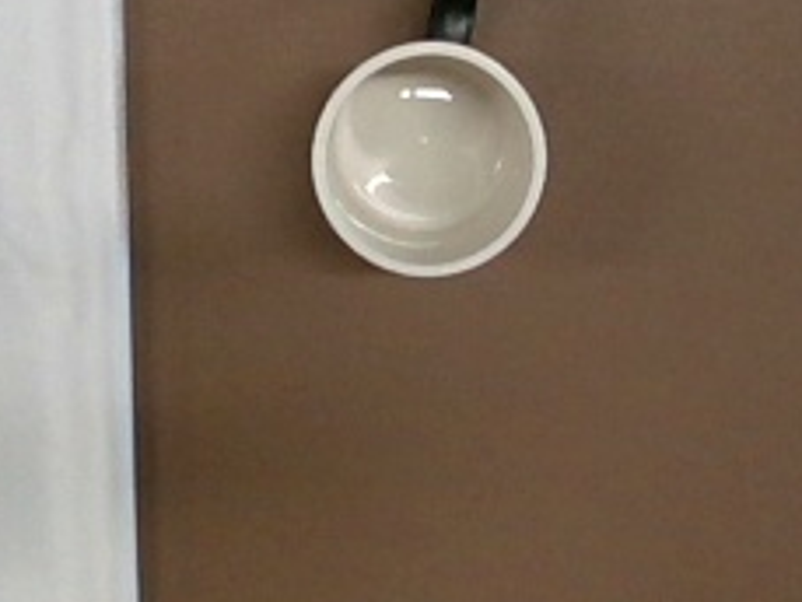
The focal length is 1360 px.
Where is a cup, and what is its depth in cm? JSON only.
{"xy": [432, 138], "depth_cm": 62.7}
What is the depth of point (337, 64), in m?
0.63
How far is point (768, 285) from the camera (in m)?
0.64
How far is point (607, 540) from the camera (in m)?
0.66
